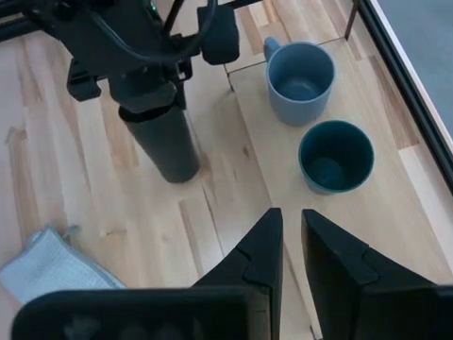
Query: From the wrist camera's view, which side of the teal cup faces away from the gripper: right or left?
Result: Right
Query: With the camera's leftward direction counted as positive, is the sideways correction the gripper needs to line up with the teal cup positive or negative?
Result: Negative
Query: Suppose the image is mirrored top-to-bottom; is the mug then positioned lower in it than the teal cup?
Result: Yes
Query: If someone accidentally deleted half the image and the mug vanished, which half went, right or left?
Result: Right
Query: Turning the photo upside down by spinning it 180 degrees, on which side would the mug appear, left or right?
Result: Left
